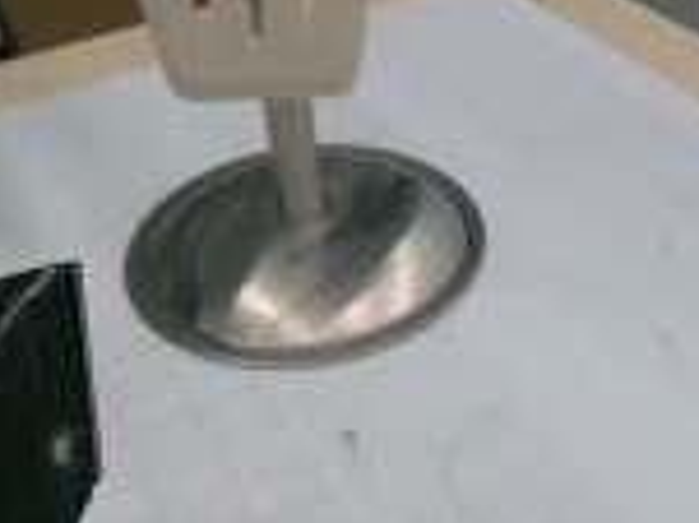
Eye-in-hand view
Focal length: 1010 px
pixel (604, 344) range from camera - 0.350 m
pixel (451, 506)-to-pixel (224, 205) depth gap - 0.132 m
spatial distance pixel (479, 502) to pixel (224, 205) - 0.187 m
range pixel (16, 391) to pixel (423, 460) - 0.245 m
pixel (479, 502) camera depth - 0.301 m
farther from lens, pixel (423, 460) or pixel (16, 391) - Pixel (423, 460)
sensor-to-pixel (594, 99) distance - 0.491 m
